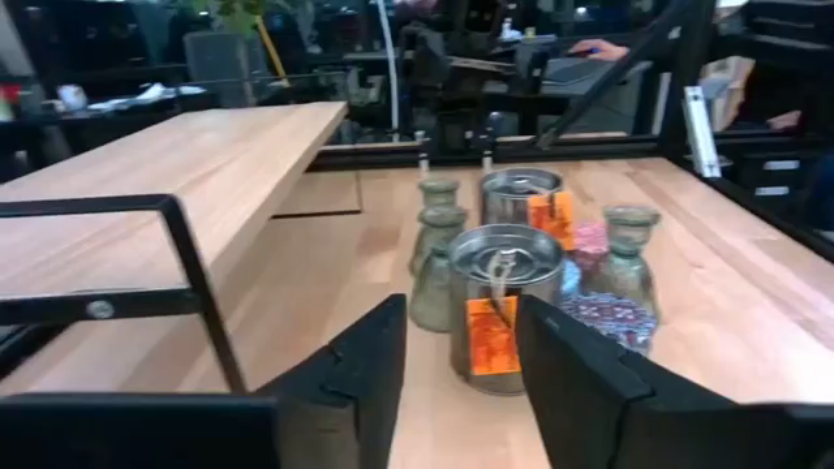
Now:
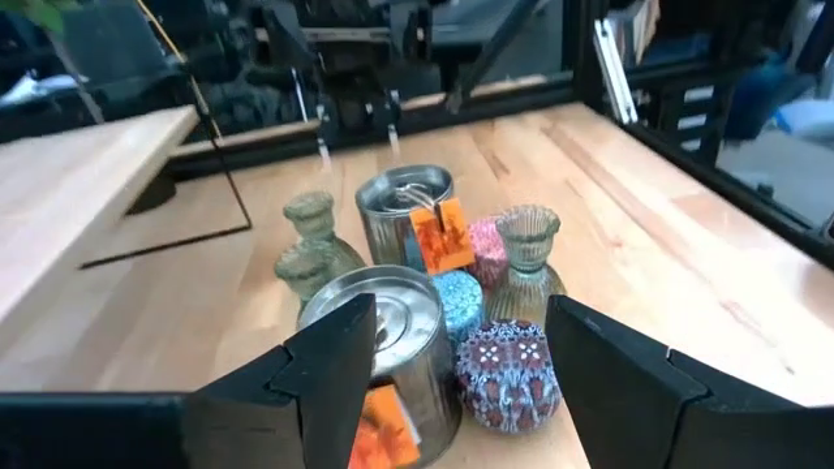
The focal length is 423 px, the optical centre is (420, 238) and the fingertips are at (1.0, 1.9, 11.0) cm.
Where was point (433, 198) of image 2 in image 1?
[548, 190]
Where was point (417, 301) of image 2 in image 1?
[541, 253]
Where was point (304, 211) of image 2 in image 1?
[435, 188]
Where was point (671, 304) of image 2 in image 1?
[748, 315]
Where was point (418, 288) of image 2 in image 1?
[542, 244]
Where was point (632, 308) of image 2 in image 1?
[708, 313]
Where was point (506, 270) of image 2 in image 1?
[601, 259]
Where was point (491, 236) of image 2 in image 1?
[586, 235]
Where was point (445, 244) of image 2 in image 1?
[552, 229]
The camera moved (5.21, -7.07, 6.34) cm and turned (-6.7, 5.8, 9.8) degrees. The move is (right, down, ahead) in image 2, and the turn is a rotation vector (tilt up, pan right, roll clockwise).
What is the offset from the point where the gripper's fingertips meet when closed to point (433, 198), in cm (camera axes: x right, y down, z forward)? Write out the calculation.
Match in image 1: (548, 190)
Lens distortion: small
Corrected for the turn = (548, 190) rotated by (6.7, -5.8, -9.8) degrees = (491, 123)
Disparity in y = 123 − 198 = -75 px
Pixels from centre = 123 − 238 = -115 px
Depth = (focal length × move down − pixels from centre × move ahead) ÷ disparity = (423 × (-7.07) − (-115) × 6.34) ÷ (-75) = (-2990.61 − (-729.1)) ÷ (-75) = -2261.51 ÷ (-75) = 30.2 cm
Right of the camera = (x − centre x) × depth ÷ focal length = (433 − 420) × 30.2 ÷ 423 = 0.9 cm
Down from the camera = (y − centre y) × depth ÷ focal length = (198 − 238) × 30.2 ÷ 423 = -2.9 cm
From the fingertips = (right, down, depth) − fingertips = (0.9, -2.9, 30.2) − (1.0, 1.9, 11.0) = (-0.1, -4.8, 19.2) cm
Between the fingers? no
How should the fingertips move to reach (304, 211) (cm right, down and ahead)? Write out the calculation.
Match in image 1: (435, 188)
Lens distortion: small
Corrected for the turn = (435, 188) rotated by (6.7, -5.8, -9.8) degrees = (379, 139)
Disparity in x = 379 − 304 = 75 px
Pixels from centre = 379 − 420 = -41 px
Depth = (focal length × move right − pixels from centre × move ahead) ÷ disparity = (423 × 5.21 − (-41) × 6.34) ÷ 75 = (2203.83 − (-259.94)) ÷ 75 = 2463.77 ÷ 75 = 32.9 cm
Right of the camera = (x − centre x) × depth ÷ focal length = (304 − 420) × 32.9 ÷ 423 = -9.0 cm
Down from the camera = (y − centre y) × depth ÷ focal length = (211 − 238) × 32.9 ÷ 423 = -2.1 cm
From the fingertips = (right, down, depth) − fingertips = (-9.0, -2.1, 32.9) − (1.0, 1.9, 11.0) = (-10.0, -4.0, 21.9) cm
Between the fingers? no
